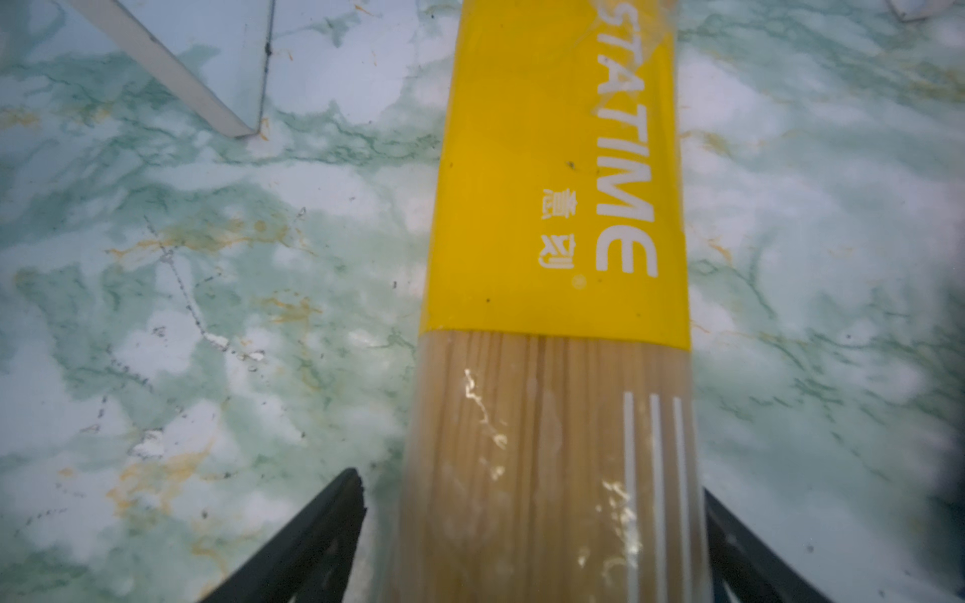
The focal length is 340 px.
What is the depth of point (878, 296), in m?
0.109
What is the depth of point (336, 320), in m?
0.120
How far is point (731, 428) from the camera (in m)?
0.101
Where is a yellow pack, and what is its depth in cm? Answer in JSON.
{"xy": [558, 254], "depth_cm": 8.9}
